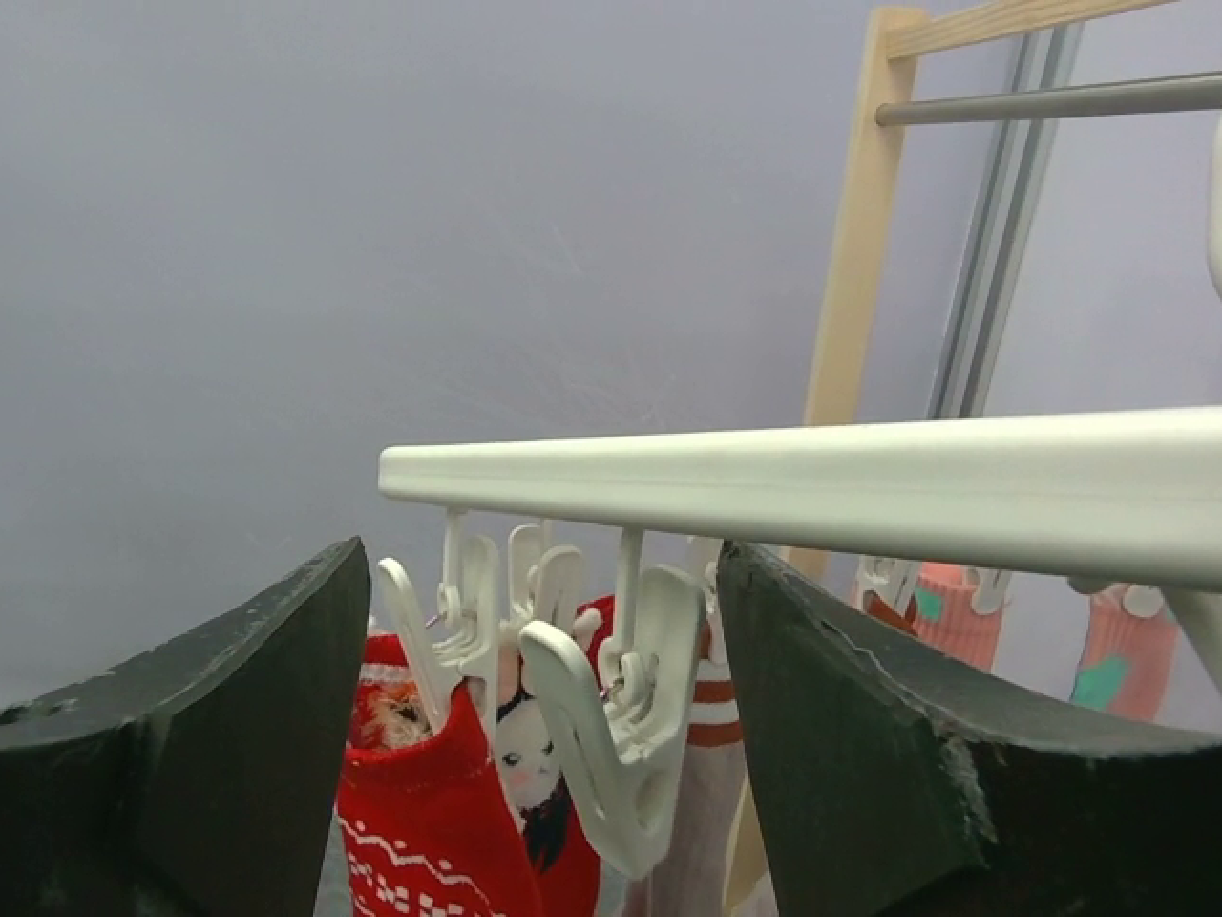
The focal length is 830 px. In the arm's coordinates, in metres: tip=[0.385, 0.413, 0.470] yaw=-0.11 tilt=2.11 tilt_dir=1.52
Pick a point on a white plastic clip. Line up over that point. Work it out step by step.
White plastic clip: at (625, 774)
Going straight down, the gripper lands at: (542, 554)
Gap right in the picture ≈ 0.018 m
Gap up in the picture ≈ -0.016 m
Picture right, in the arm's axes = (cos(yaw), sin(yaw)) = (cos(-0.11), sin(-0.11)) = (0.994, -0.110)
Picture up, in the arm's axes = (-sin(yaw), cos(yaw)) = (0.110, 0.994)
Move = gap right × picture right + gap up × picture up = 0.018 × (0.994, -0.110) + (-0.016) × (0.110, 0.994) = (0.016, -0.018) m
Target = tip + move = (0.385, 0.413) + (0.016, -0.018) = (0.401, 0.395) m
Distance to move = √(0.016² + (-0.018)²) = 0.024 m
Lined up already (within 0.02 m)? 0.024 ≥ 0.02, so no
